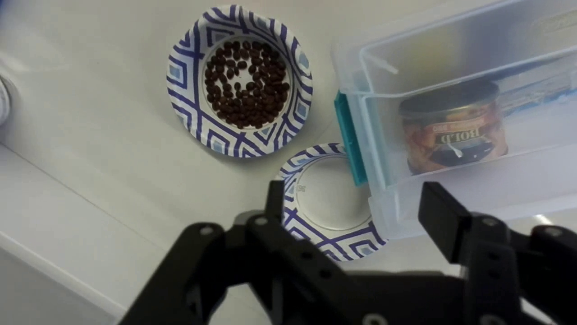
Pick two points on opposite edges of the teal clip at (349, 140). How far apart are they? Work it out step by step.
True size ≈ 7.9 cm
Edge pixels: (337, 92), (361, 185)
Size in pixels = √((361 - 337)² + (185 - 92)²) = 96 px
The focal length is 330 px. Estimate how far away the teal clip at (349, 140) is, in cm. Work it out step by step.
Depth = focal length · true size / size in pixels = 330 · 7.9 / 96 = 27.2 cm
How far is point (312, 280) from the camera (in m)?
0.084
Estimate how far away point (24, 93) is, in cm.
40.7
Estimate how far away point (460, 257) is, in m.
0.128
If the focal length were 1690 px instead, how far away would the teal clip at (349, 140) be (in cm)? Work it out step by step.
Depth = focal length · true size / size in pixels = 1690 · 7.9 / 96 = 139.1 cm
